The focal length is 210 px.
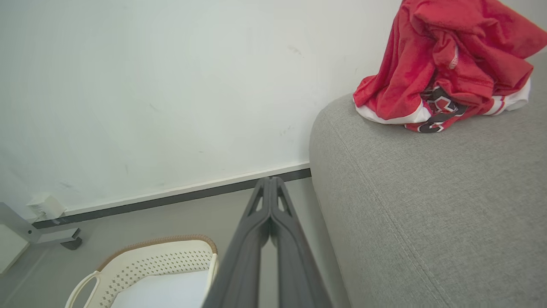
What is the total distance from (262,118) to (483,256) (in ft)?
1.886

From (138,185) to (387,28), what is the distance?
0.938 metres

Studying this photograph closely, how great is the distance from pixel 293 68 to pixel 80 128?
2.215 feet

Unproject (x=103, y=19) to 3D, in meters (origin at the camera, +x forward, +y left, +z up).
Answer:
(0.473, 0.404, 0.360)

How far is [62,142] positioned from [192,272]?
1.990 feet

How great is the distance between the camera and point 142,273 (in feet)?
1.771

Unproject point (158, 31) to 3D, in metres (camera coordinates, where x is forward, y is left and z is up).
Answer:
(0.497, 0.277, 0.339)

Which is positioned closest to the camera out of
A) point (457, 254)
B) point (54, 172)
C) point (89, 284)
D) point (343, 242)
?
point (457, 254)

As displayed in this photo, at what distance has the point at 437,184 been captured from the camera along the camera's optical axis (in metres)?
0.224

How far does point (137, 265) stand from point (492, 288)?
2.166ft

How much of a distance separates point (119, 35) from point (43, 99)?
12.80 inches

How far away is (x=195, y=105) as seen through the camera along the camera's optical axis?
61.1cm

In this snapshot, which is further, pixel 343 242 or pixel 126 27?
pixel 126 27

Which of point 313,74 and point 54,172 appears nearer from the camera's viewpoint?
point 313,74

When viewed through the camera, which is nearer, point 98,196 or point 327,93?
point 327,93

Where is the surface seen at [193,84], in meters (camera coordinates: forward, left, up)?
(0.577, 0.219, 0.238)

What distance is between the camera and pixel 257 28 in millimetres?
505

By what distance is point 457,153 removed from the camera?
0.784 feet

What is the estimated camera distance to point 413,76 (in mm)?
253

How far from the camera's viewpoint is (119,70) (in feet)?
1.779

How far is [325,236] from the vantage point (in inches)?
23.29

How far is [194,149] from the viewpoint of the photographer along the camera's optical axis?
0.701m

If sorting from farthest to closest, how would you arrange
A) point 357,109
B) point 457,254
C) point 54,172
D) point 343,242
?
point 54,172
point 357,109
point 343,242
point 457,254
